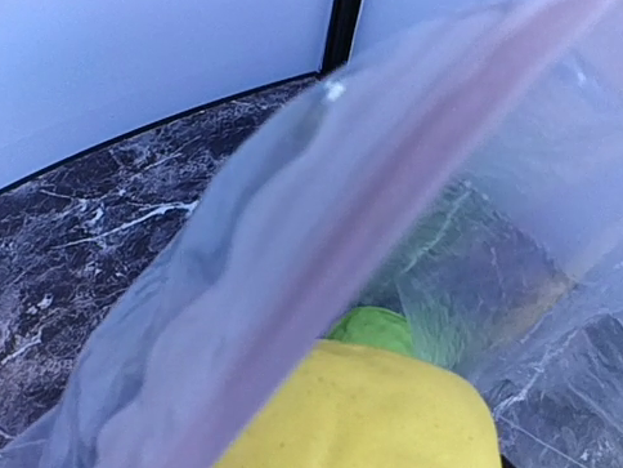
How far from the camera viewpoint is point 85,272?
1.207 feet

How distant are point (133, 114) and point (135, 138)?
0.042 meters

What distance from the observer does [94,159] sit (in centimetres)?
46.4

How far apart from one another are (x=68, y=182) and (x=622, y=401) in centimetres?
62.3

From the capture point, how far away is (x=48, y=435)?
269 mm

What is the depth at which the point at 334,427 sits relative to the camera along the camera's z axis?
0.068 metres

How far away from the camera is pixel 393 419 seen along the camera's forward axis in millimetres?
69

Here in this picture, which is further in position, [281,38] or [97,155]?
[281,38]

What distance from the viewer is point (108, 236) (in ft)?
1.302

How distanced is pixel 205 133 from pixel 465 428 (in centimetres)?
49.6

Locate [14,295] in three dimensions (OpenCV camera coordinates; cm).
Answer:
(-27.2, 5.4, 33.9)

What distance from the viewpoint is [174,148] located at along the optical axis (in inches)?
19.30

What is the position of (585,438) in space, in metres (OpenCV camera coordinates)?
(0.243, 0.183, 0.312)

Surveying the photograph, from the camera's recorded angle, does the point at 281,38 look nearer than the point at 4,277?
No

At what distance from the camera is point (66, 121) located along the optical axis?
0.453 meters

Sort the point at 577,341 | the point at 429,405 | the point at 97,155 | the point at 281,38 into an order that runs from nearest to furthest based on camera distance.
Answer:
the point at 429,405, the point at 577,341, the point at 97,155, the point at 281,38

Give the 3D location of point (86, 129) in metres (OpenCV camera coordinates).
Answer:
(-0.272, -0.127, 0.479)

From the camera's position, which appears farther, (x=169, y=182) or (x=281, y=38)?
(x=281, y=38)

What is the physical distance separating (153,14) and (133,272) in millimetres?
292

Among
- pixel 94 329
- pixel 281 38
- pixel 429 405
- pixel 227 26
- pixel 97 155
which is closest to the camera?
pixel 429 405

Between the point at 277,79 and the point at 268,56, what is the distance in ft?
0.157

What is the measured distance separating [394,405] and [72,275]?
37.4 cm

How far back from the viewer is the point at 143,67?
481mm
